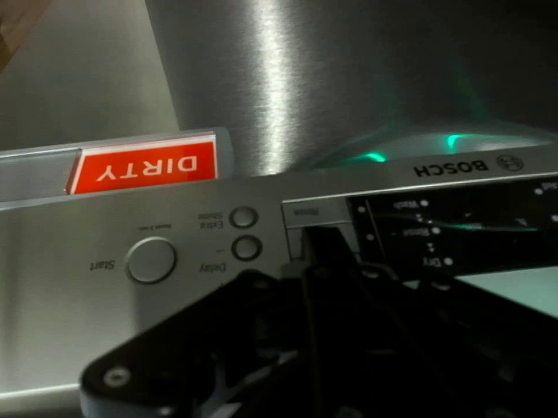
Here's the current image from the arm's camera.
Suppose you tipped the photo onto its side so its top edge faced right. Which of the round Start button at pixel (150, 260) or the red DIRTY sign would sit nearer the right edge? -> the red DIRTY sign
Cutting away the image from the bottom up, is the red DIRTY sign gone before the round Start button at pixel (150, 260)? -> no
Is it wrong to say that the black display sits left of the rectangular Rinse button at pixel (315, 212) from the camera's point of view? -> yes
